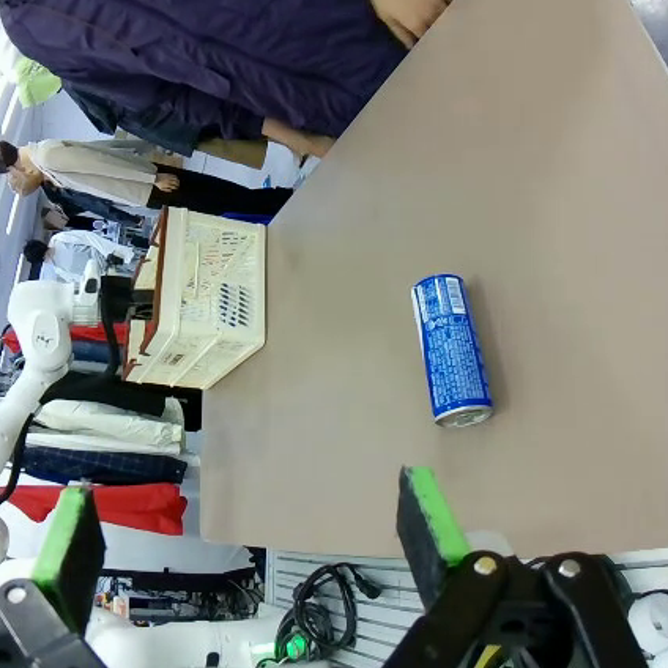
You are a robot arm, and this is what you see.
Input: Which one would leave less free room on a small plate if set down on it, the blue can at <452, 356> or the basket at <204, 274>?
(a) the blue can
(b) the basket
Output: (b)
Input: Is it a mistake to try to cover the blue can at <452, 356> with a cloth cut exactly to the outline of the basket at <204, 274>?
(a) yes
(b) no
Output: (b)
Input: To hold on to the blue can at <452, 356> with a single half-width crop, which side should I cut away, left or right?
(a) left
(b) right
Output: (a)
